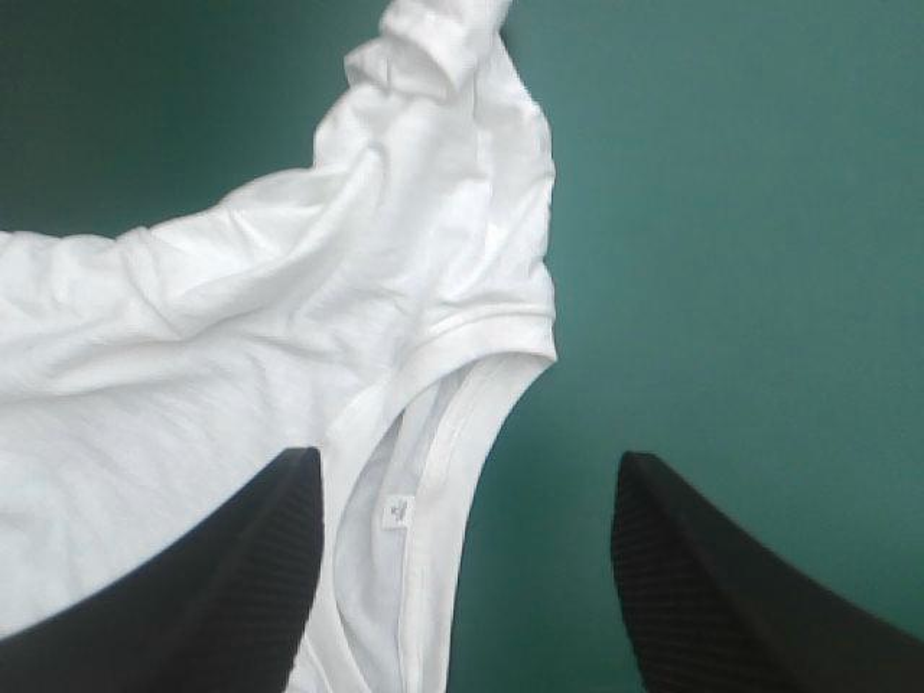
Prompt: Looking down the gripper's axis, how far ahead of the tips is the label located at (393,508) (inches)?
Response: 7.0 in.

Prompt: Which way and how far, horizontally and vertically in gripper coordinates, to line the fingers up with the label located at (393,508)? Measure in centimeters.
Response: Left: 3.3 cm / down: 13.2 cm.

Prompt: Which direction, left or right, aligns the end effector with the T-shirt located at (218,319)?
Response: Left.

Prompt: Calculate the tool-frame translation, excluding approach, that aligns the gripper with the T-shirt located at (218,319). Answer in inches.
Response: Left: 4.8 in / down: 2.1 in.

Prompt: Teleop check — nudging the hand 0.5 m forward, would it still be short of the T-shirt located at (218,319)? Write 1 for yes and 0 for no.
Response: 0

